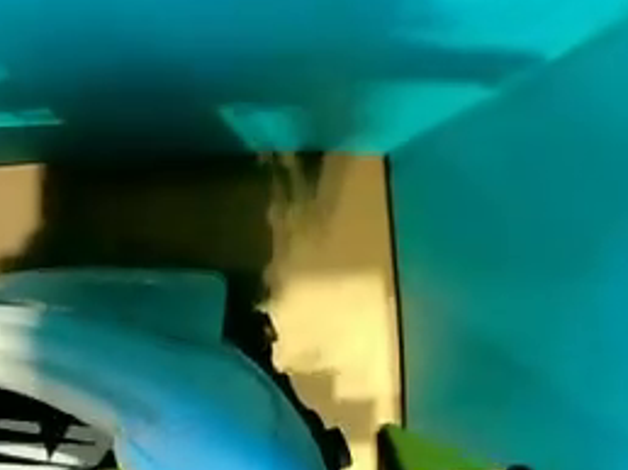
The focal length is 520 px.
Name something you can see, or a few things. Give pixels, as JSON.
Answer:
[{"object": "shoe", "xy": [166, 417]}]

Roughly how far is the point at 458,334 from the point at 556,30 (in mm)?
86

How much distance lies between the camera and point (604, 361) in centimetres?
8.2

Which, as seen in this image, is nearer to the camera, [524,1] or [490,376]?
[524,1]

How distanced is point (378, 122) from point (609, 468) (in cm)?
10.3

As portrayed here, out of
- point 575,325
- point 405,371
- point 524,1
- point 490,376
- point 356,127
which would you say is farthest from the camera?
point 405,371

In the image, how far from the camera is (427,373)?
15.6 centimetres

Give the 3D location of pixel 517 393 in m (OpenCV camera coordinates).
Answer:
(0.048, 0.037, 0.110)

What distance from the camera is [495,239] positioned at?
0.117 m

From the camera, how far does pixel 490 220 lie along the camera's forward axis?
0.387 ft

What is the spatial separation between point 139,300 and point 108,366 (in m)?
0.058

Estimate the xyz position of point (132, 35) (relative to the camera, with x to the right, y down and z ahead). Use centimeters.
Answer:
(-3.0, -3.3, 7.6)

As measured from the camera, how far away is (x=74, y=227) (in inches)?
5.95

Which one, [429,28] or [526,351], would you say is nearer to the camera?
[429,28]

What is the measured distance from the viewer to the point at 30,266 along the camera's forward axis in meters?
0.147

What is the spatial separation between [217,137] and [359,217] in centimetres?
5.8

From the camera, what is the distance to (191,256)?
0.161 m

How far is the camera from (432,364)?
153 mm
